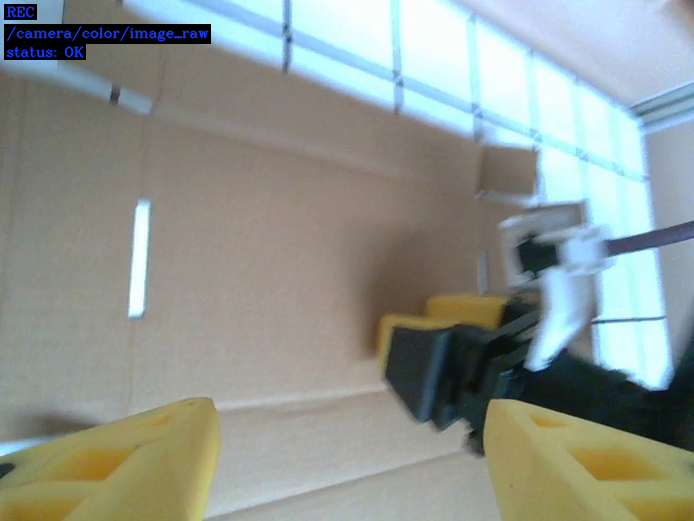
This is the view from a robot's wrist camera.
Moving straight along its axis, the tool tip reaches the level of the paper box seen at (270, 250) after seventeen centimetres.
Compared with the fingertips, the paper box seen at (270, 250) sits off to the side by five centimetres to the left.
